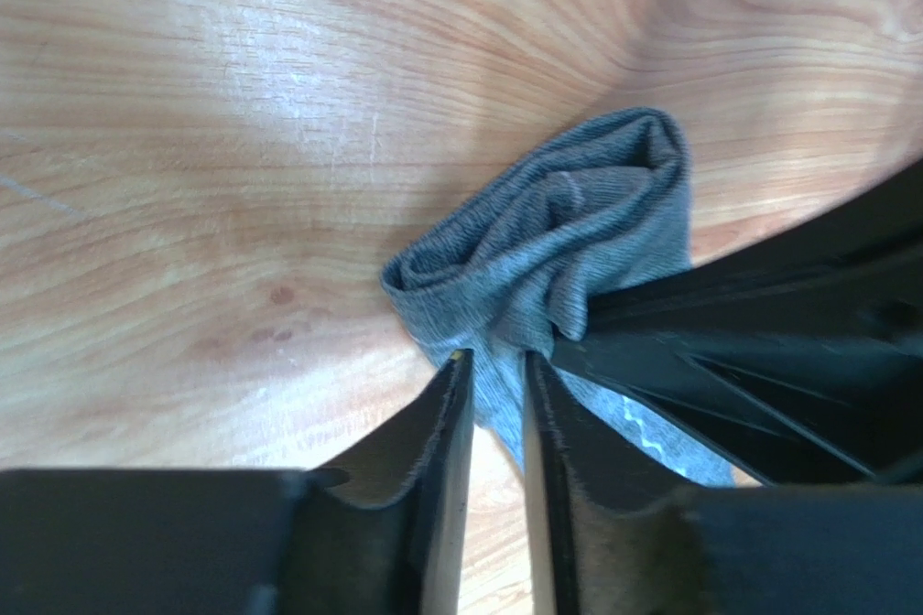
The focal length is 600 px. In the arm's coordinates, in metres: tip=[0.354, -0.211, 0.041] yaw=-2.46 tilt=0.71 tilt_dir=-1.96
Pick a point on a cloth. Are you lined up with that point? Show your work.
Cloth: at (568, 233)
Spot straight below the gripper: (480, 351)
Offset right in the picture ≈ 0.022 m
Offset up in the picture ≈ 0.031 m
Picture right, in the arm's axes = (cos(yaw), sin(yaw)) = (cos(-2.46), sin(-2.46)) = (-0.777, -0.630)
Picture up, in the arm's axes = (-sin(yaw), cos(yaw)) = (0.630, -0.777)
Move = offset right × picture right + offset up × picture up = 0.022 × (-0.777, -0.630) + 0.031 × (0.630, -0.777) = (0.002, -0.038) m
Goal = tip + move = (0.354, -0.211) + (0.002, -0.038) = (0.356, -0.249) m
Distance to move = √(0.002² + (-0.038)²) = 0.038 m
Lined up (within 0.02 m)? 0.038 ≥ 0.02, so no
